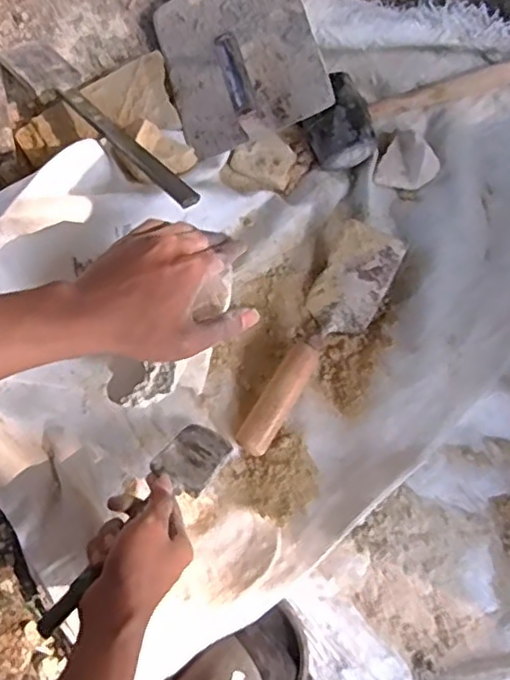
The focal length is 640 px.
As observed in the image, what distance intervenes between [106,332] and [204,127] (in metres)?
0.374

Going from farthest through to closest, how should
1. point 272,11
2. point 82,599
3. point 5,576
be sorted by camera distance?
1. point 272,11
2. point 5,576
3. point 82,599

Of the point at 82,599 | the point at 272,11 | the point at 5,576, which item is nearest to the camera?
the point at 82,599

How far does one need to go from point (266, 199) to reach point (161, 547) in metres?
0.395

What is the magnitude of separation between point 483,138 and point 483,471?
1.262ft

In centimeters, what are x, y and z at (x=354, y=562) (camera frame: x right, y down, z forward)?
(9.1, 21.3, 67.0)

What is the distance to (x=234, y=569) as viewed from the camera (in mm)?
615

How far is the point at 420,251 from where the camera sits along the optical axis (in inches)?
29.09

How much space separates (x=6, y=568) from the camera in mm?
600

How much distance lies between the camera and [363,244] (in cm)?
70.0

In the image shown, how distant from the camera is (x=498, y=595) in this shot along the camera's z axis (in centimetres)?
69.2

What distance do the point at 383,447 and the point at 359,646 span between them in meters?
0.183

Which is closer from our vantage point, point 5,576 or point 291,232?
point 5,576

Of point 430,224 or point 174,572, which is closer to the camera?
point 174,572

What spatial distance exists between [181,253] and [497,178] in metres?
0.481

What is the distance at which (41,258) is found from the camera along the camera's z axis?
57.9cm

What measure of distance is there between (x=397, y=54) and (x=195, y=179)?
311 mm

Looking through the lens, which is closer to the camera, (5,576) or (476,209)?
(5,576)

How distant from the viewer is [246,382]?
699 mm

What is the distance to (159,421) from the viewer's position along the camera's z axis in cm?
65.9

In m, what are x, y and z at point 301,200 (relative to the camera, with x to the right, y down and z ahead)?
(0.049, -0.160, 0.736)

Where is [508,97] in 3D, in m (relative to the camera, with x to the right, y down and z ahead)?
(0.300, -0.296, 0.815)

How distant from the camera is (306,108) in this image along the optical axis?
27.13 inches
